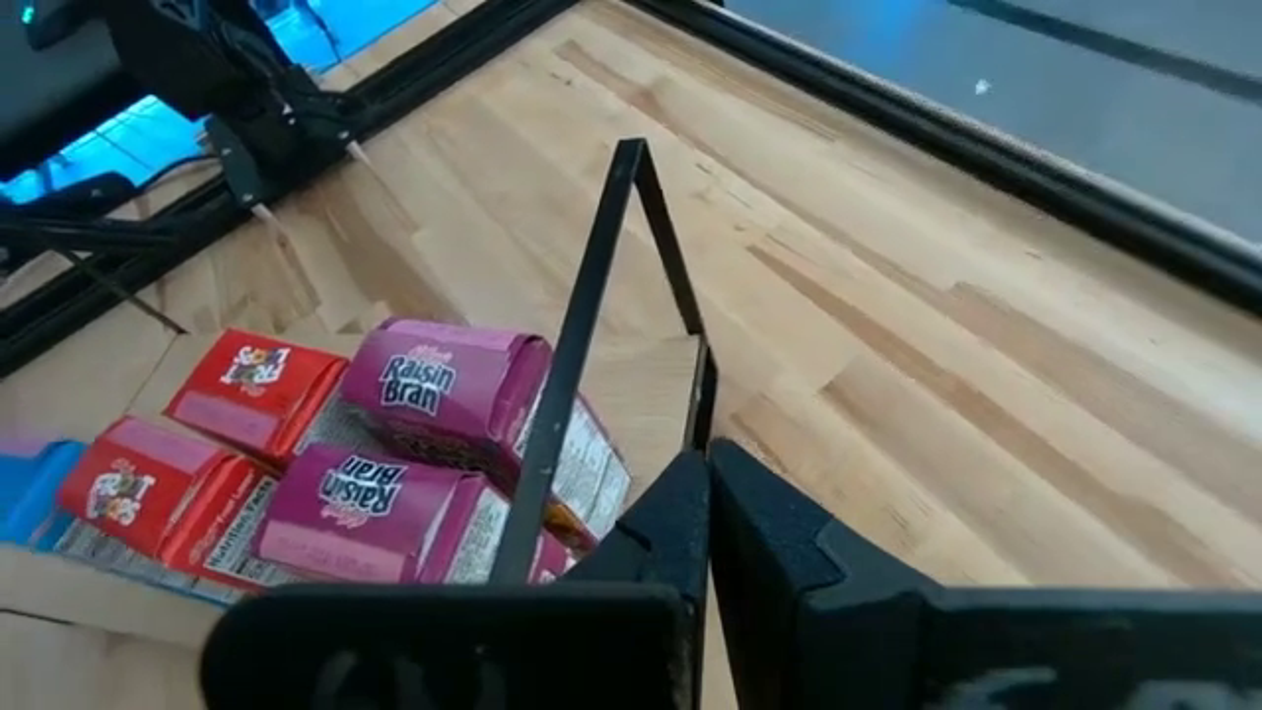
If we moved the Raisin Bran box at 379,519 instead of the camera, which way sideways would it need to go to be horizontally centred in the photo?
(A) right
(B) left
(A) right
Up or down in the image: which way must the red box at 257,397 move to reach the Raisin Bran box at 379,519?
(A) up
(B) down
(B) down
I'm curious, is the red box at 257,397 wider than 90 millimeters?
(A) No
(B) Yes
(A) No
